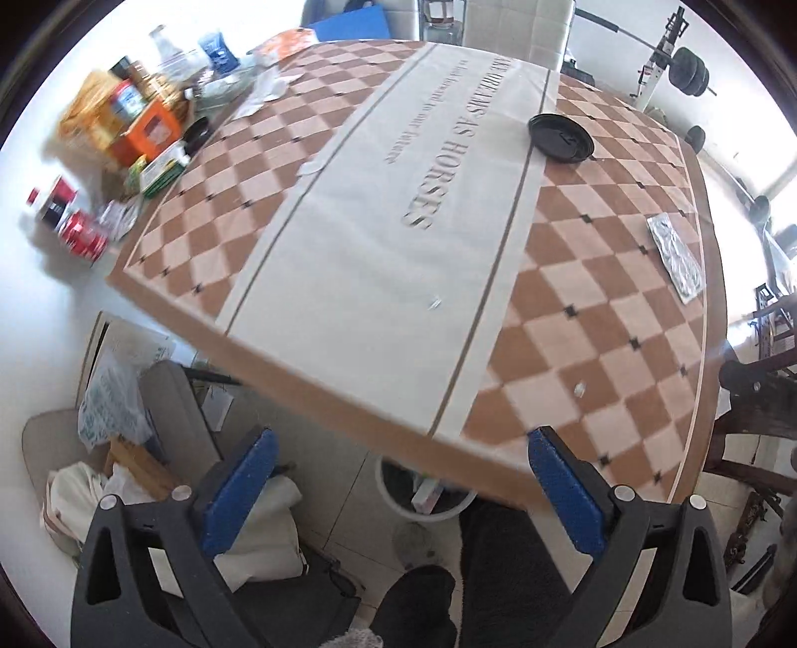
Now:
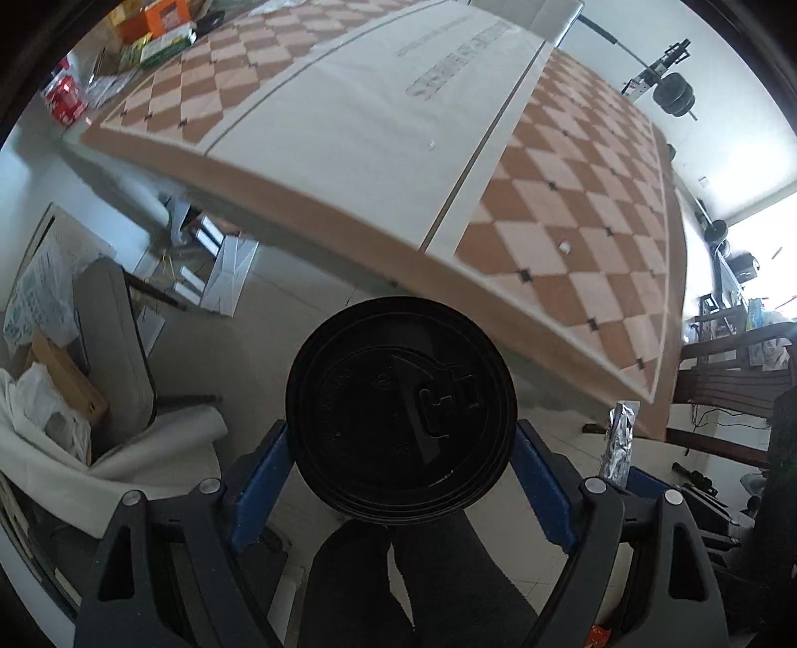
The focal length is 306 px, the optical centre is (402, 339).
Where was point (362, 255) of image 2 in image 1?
[380, 444]
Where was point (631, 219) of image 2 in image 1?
[663, 310]
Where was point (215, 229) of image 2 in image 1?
hidden
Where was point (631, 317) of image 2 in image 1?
[651, 435]
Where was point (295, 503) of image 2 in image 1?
[368, 553]
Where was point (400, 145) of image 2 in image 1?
[403, 310]
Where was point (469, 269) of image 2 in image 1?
[476, 444]
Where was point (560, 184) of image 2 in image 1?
[580, 304]
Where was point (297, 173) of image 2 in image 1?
[311, 360]
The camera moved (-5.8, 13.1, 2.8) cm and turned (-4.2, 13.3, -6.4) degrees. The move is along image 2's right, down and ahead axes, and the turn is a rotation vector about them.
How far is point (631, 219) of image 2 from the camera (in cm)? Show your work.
Same point in image 1: (663, 310)
Lens distortion: too large to triangulate
Depth ≈ 29.0 cm
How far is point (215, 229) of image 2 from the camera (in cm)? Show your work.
Same point in image 1: hidden, so can't triangulate
Depth ≈ 81.0 cm
